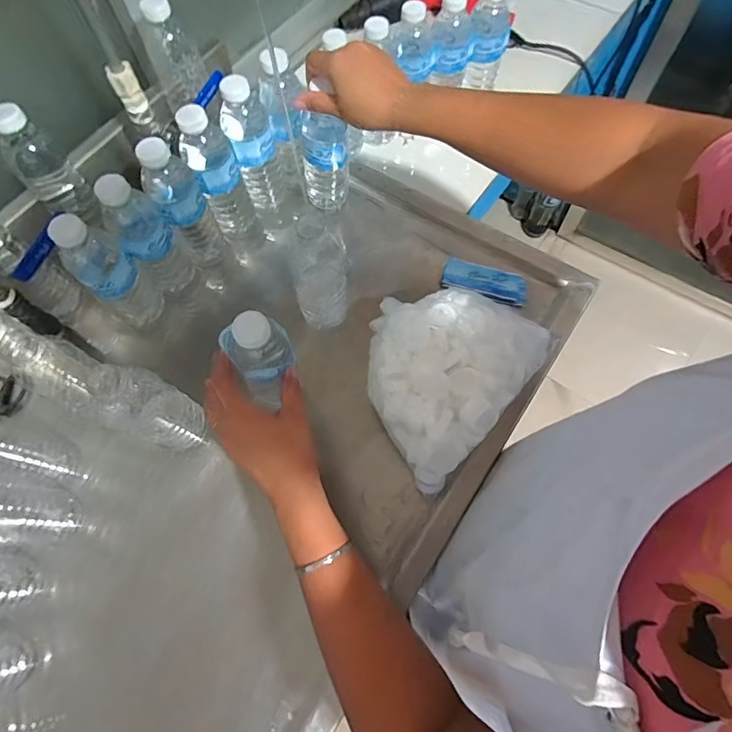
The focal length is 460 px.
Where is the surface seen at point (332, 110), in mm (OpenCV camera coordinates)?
(-34, -262, 472)

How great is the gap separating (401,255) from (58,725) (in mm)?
675

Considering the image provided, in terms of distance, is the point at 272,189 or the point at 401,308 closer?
the point at 401,308

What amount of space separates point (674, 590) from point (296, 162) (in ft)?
2.023

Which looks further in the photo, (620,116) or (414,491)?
(414,491)

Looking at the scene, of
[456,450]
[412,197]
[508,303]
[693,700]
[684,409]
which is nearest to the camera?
[693,700]

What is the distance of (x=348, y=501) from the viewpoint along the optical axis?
0.505 meters

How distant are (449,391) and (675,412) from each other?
22.4 cm

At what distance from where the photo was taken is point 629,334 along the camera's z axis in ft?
5.151

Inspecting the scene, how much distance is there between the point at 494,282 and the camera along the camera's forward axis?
1.922 ft

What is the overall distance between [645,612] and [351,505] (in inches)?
13.19

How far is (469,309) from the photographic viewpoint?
456mm

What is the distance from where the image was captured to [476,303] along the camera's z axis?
464 mm

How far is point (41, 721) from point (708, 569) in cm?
64.7

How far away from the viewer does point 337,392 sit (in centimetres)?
55.9

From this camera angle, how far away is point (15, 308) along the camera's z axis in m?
0.518

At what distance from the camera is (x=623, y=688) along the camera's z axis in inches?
7.15

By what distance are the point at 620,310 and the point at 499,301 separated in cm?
121.5

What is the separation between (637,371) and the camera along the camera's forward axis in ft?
5.114

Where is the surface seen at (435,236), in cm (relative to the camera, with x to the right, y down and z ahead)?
(9.4, -17.4, 61.8)

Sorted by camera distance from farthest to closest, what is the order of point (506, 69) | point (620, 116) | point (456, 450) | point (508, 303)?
point (506, 69), point (508, 303), point (456, 450), point (620, 116)

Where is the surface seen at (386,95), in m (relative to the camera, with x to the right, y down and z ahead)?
(0.020, -0.255, 0.433)

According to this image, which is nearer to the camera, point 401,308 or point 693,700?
point 693,700
